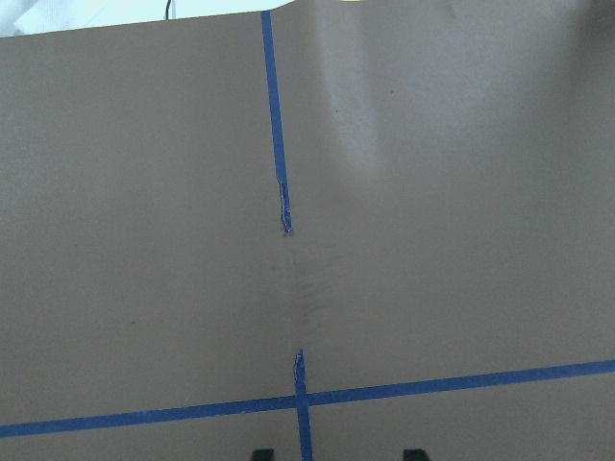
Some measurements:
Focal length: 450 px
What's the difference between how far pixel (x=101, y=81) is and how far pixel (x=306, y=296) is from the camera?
63 millimeters.
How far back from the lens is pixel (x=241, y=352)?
391 millimeters.
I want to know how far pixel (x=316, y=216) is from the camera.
423 millimeters.
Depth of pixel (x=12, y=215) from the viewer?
429 millimeters.
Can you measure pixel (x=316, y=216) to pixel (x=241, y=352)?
141 millimeters.
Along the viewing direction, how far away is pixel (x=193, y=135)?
448 millimeters.
